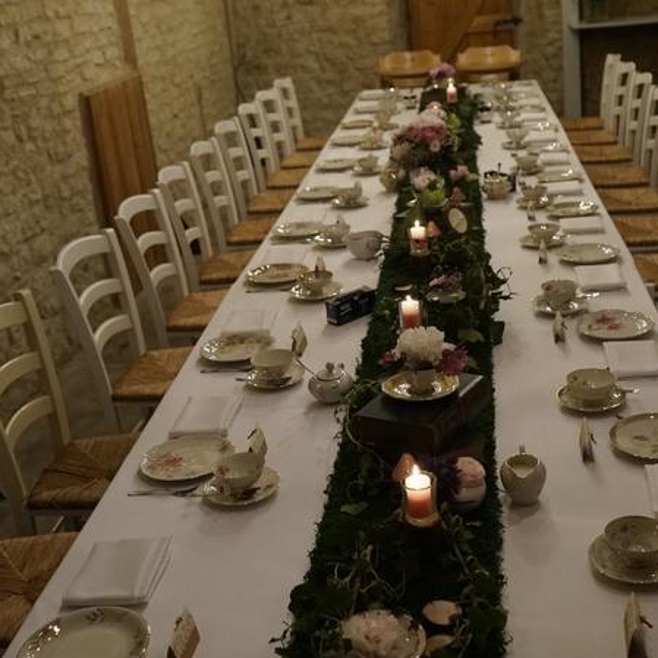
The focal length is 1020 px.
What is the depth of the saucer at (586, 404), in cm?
255.3
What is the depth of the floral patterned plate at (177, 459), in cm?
247.1
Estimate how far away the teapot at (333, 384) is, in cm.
270.1
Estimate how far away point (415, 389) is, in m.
2.258
